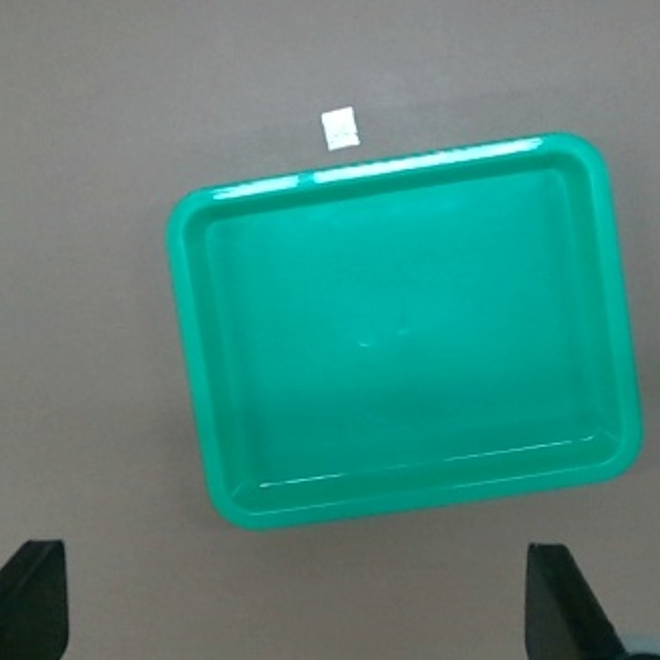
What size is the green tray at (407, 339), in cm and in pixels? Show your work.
Real span ≈ 33.4 cm
Opposite edges: (187, 364), (625, 300)
Span in the image = √((625 − 187)² + (364 − 300)²) = 443 px
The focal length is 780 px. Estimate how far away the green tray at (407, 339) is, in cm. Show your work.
Distance from the camera = focal length × real span / span in the image = 780 × 33.4 / 443 = 58.8 cm
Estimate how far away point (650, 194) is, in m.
0.60
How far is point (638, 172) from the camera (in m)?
0.60
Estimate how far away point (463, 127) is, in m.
0.60
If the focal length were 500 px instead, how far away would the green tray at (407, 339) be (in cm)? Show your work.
Distance from the camera = focal length × real span / span in the image = 500 × 33.4 / 443 = 37.7 cm
